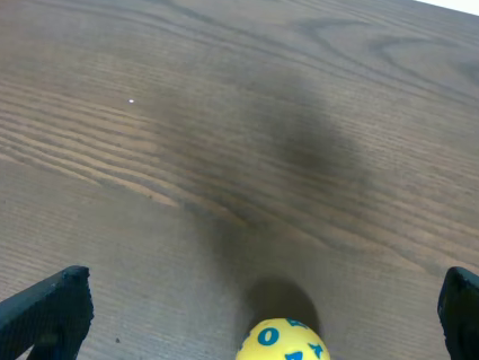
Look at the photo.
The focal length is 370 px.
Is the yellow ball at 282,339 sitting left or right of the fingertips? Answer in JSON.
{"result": "right"}
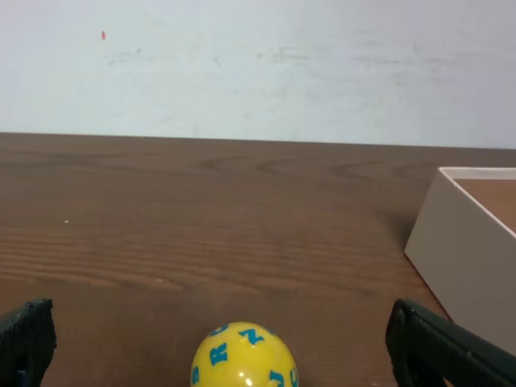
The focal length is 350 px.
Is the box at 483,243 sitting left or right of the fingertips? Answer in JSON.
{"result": "right"}
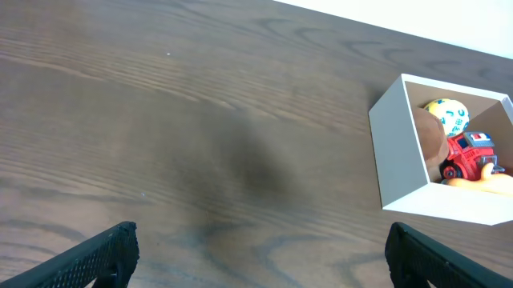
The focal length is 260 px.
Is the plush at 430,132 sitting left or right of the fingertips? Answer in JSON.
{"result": "right"}
